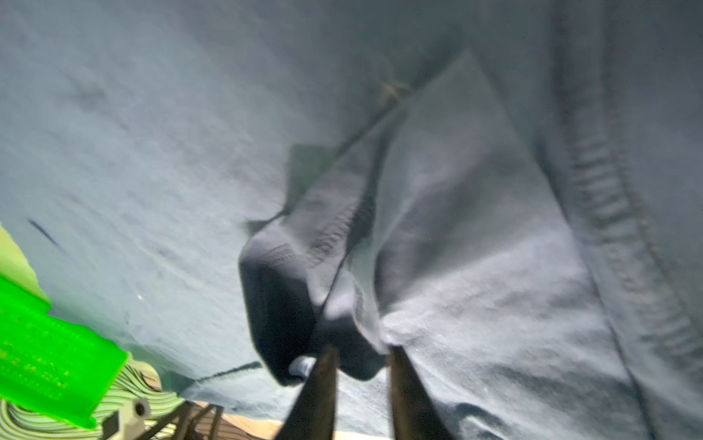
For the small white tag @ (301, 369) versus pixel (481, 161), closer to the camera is pixel (481, 161).
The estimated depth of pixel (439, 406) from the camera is 167mm.
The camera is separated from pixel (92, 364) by 397mm.
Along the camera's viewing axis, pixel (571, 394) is 111mm out.
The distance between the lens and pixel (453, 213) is 84mm.
